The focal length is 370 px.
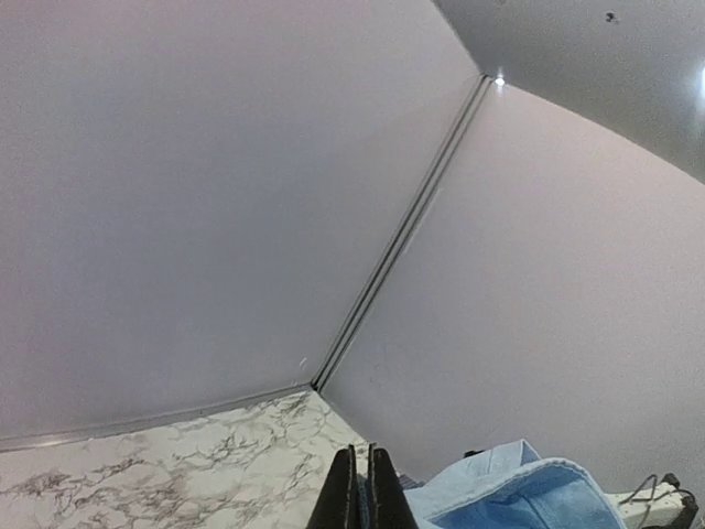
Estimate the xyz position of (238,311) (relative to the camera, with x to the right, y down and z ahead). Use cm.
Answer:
(-22.3, 7.3, 66.0)

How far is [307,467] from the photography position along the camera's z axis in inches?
28.09

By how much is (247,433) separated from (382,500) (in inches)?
30.03

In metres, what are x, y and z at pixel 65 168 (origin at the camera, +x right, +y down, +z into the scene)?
(-0.333, -0.118, 0.319)

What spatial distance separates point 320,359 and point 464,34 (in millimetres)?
873

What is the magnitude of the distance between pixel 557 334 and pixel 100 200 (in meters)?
0.838

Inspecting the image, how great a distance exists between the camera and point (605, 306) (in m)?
0.650

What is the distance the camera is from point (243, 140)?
0.484 metres

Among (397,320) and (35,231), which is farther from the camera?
(397,320)

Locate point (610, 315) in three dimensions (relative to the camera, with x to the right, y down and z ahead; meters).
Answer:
(0.517, 0.090, 0.642)

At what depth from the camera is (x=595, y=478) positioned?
61.4 cm

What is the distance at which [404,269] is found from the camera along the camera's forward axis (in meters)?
0.929

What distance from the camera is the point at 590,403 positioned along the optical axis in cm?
64.7

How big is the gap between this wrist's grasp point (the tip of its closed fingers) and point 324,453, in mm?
780

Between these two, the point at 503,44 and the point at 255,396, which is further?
the point at 255,396

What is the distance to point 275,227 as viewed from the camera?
2.040 ft

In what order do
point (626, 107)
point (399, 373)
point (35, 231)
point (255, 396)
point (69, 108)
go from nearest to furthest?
point (69, 108) < point (35, 231) < point (626, 107) < point (255, 396) < point (399, 373)

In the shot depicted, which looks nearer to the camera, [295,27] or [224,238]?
[295,27]

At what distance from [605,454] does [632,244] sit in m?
0.451

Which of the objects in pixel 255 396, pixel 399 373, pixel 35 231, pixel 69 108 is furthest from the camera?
pixel 399 373

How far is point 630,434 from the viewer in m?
0.586

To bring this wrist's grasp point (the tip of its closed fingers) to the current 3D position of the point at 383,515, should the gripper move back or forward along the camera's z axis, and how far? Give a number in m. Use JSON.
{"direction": "back", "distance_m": 0.032}

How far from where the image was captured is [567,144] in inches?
27.77

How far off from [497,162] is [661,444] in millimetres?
738

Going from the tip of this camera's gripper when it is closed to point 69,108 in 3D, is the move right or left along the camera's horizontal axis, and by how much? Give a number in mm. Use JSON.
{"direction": "left", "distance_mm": 312}

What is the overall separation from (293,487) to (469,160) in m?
0.824

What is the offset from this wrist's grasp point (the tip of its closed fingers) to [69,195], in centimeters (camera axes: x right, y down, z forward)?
(-34.1, -14.3, 24.7)
